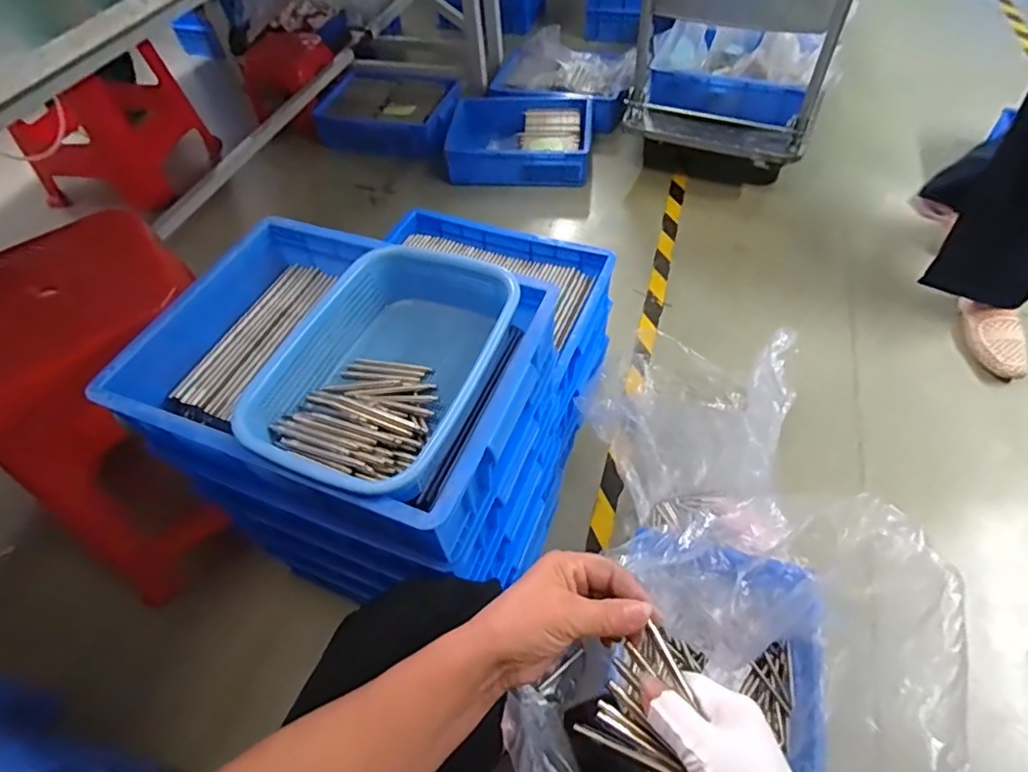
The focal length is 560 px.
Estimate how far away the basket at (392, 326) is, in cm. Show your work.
Opposite edges: (442, 253), (311, 479)
True size ~ 27.7 cm
Apparent size = sqrt((442 - 311)**2 + (479 - 253)**2) = 261 px
Distance = focal length * true size / apparent size = 560 * 27.7 / 261 = 59.4 cm
